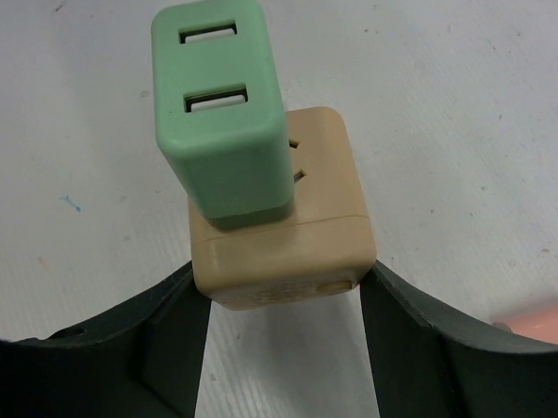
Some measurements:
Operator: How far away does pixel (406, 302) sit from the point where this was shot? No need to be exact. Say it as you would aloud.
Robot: Ninety-three millimetres
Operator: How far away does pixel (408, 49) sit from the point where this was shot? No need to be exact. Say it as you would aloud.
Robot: Two hundred twenty-four millimetres
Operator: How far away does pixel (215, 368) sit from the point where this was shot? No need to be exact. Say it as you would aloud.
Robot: One hundred eighty-nine millimetres
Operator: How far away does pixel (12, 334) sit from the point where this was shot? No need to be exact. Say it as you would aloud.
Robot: Two hundred six millimetres
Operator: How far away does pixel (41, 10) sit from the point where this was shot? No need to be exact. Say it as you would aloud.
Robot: Two hundred sixty-three millimetres
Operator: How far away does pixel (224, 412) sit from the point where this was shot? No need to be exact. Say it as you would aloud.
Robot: One hundred eighty-three millimetres
